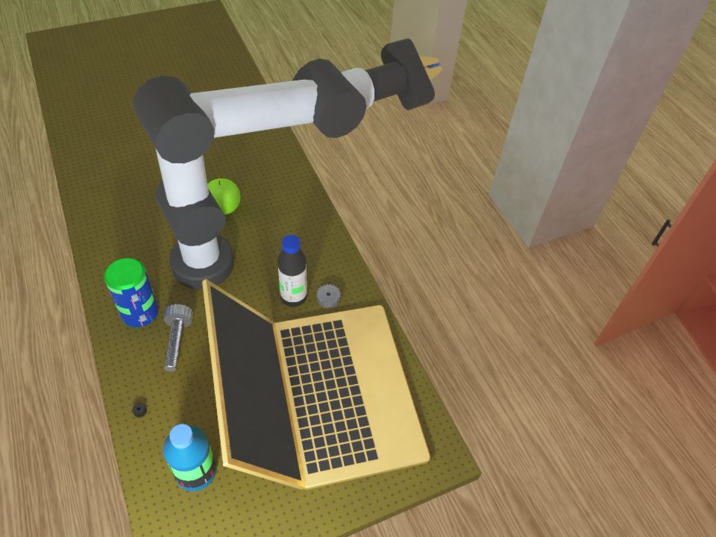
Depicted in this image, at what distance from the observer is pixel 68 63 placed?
158.4cm

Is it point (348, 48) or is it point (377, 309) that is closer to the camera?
point (377, 309)

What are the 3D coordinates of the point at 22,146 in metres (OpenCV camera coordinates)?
(-1.439, -0.522, 2.737)

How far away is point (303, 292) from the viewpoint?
1.16 meters

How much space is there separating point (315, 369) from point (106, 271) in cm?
38.2

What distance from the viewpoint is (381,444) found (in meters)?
1.01

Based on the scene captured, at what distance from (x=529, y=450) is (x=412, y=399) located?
111.5 cm

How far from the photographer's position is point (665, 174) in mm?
2835

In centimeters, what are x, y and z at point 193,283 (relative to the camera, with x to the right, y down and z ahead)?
(-30.1, 2.8, 117.1)

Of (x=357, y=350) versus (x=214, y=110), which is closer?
(x=214, y=110)

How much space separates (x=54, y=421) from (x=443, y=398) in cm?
123.7

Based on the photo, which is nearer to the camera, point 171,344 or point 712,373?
point 171,344

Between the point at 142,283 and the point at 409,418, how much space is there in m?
0.49

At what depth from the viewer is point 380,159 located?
2.80m

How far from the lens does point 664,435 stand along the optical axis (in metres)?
2.07

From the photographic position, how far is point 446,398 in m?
2.11

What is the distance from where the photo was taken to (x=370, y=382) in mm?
1075
